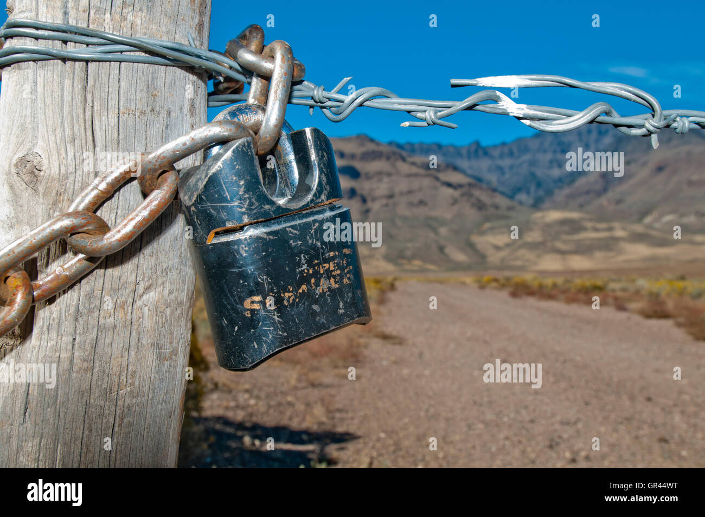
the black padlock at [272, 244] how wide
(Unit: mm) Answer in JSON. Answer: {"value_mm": 67}
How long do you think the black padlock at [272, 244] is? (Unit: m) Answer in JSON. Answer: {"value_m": 0.100}
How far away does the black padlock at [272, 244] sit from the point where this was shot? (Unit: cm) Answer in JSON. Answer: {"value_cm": 28.0}
